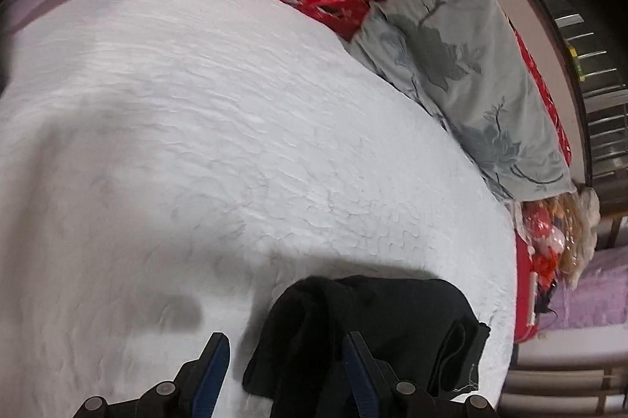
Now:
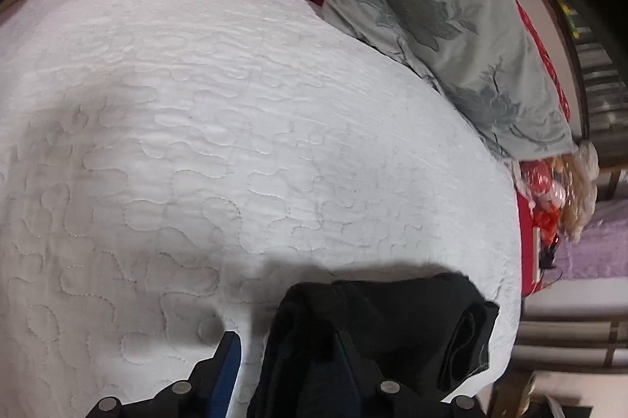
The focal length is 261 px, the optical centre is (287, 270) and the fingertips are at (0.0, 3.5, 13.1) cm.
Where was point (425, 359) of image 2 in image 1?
[416, 363]
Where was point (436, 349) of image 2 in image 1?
[427, 353]
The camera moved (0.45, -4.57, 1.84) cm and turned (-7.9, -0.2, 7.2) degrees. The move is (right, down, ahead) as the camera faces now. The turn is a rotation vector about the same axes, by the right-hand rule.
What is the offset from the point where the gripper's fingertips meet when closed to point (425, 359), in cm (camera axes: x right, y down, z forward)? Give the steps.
Same point in image 1: (416, 363)
Lens distortion: too large to triangulate
Depth by eye ≈ 19.4 cm
Right of the camera ≈ 12.0 cm
Down from the camera ≈ 7.8 cm
Offset = (right, down, depth) − fingertips = (12.0, 7.8, 19.4) − (0.0, 3.5, 13.1) = (12.0, 4.3, 6.3) cm
Would the fingertips close on that exact spot? no
